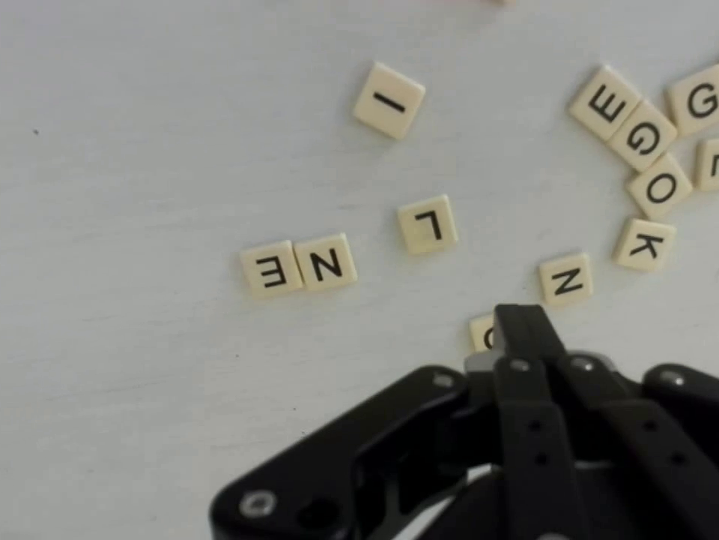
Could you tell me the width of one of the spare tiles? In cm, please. The physical width of one of the spare tiles comes out to 2.0 cm.
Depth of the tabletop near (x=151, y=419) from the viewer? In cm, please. The range from the camera to the tabletop is 22.0 cm.
